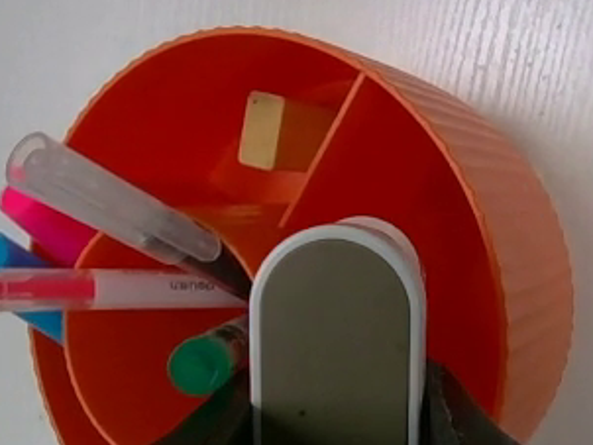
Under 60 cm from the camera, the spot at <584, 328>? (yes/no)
yes
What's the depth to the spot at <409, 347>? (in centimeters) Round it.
I'd say 12 cm.
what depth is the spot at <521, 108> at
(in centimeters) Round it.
Somewhere near 25 cm.
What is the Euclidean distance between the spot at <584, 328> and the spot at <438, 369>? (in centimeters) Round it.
Close to 13 cm.
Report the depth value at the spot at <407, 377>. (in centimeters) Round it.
It's roughly 12 cm from the lens.
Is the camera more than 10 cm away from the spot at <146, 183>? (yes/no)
yes
